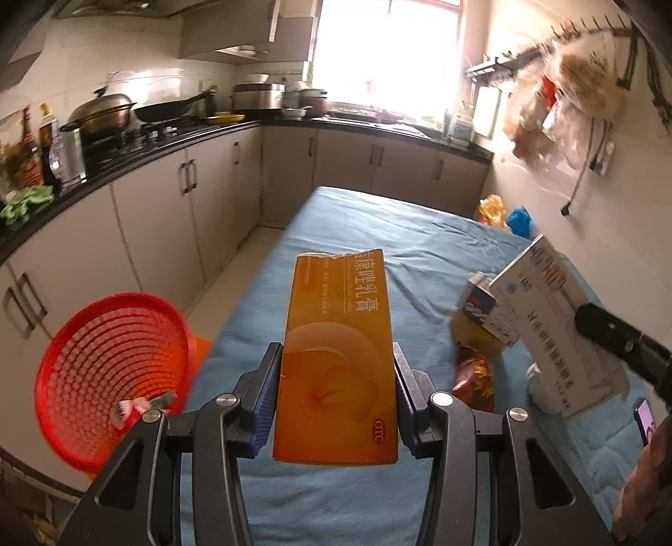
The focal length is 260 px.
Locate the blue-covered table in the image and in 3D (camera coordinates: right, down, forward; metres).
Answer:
(379, 235), at (0.069, -0.060, 0.414)

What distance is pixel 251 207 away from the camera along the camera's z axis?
62.82 inches

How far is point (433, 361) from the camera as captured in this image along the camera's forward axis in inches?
9.06

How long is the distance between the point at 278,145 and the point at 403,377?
1.682 m

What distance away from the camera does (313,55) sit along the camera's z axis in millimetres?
1551

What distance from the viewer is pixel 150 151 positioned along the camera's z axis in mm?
642

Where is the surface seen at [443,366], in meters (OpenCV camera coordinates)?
(0.104, 0.089, 0.226)

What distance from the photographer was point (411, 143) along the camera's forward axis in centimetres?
136.8

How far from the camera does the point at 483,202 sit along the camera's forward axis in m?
0.953

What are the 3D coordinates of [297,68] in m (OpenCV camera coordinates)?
(-0.297, -1.610, 1.587)

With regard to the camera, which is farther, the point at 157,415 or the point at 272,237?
the point at 272,237

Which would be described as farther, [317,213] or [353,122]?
[353,122]

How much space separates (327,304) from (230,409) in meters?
0.062

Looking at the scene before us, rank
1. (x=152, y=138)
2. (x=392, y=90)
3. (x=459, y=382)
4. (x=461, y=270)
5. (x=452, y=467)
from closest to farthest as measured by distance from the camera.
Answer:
(x=452, y=467) < (x=459, y=382) < (x=461, y=270) < (x=152, y=138) < (x=392, y=90)

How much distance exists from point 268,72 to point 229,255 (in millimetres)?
1525

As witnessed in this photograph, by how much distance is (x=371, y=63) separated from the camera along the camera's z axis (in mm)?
1549

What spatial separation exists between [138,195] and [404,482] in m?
0.947

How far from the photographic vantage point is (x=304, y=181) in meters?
1.605
